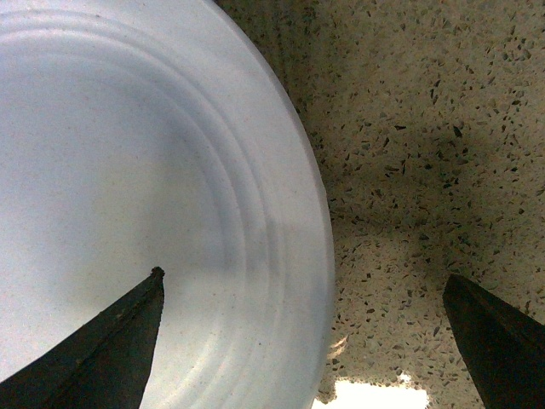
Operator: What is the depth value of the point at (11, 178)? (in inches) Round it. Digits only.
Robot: 5
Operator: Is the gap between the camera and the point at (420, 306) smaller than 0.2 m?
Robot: Yes
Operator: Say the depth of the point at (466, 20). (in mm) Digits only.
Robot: 119
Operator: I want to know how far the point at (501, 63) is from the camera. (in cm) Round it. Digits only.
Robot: 12
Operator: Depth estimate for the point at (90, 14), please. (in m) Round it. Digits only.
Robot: 0.11
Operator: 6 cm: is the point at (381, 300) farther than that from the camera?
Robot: Yes
